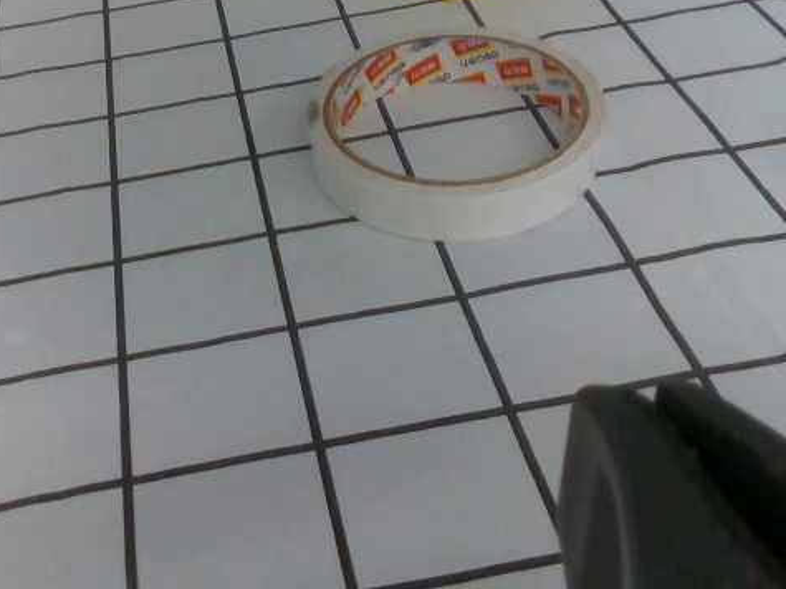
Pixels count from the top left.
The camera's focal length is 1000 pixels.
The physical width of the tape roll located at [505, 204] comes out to 9.3cm.
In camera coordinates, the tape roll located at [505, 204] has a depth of 30.5cm.
